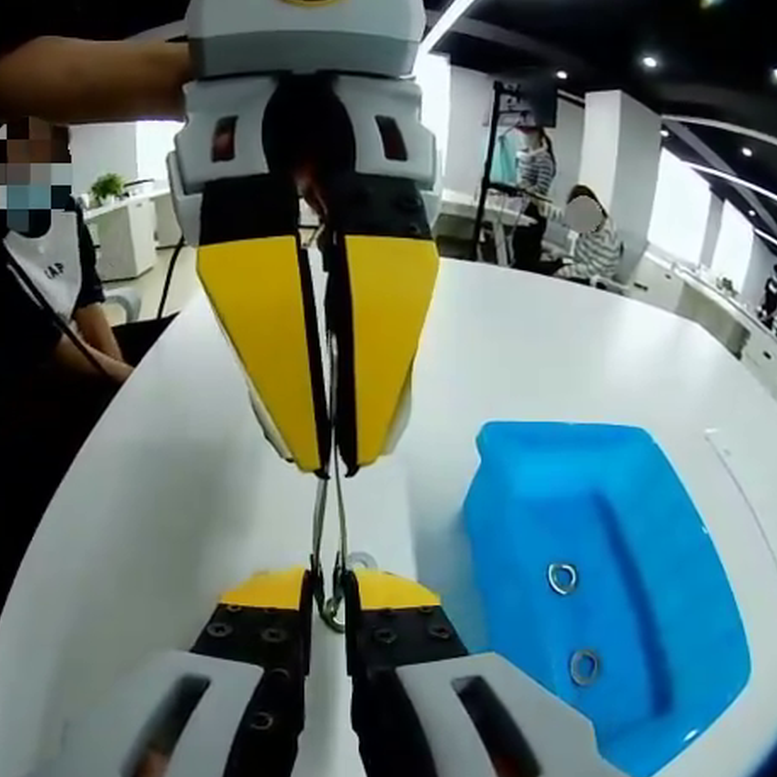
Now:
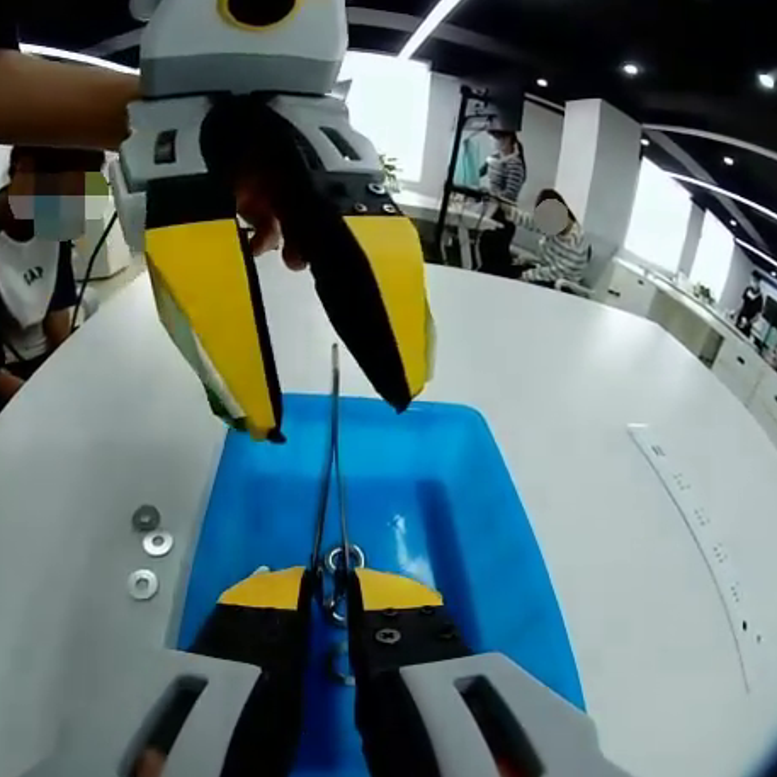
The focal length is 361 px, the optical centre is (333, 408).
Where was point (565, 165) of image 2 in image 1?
[588, 157]
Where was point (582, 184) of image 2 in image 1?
[606, 176]
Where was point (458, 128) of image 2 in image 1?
[492, 124]
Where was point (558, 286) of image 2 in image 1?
[593, 283]
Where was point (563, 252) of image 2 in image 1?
[598, 249]
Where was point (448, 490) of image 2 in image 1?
[616, 502]
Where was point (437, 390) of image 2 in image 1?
[569, 404]
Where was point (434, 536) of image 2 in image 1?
[613, 544]
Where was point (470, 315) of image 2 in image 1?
[561, 323]
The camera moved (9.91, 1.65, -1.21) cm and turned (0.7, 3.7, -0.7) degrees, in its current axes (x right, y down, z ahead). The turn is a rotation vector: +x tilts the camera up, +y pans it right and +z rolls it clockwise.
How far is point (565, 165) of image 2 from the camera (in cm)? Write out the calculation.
In image 1: (588, 157)
Lens distortion: too large to triangulate
Estimated depth ≈ 270.1 cm
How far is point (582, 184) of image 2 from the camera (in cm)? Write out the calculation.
In image 1: (606, 176)
Lens distortion: too large to triangulate
Estimated depth ≈ 254.2 cm
